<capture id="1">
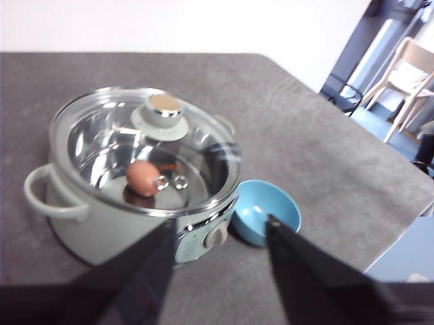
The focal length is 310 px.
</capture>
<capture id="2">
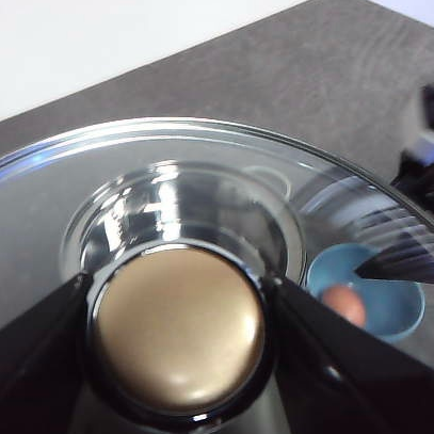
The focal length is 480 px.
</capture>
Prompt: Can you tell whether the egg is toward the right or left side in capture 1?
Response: left

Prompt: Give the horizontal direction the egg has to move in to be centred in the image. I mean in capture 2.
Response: left

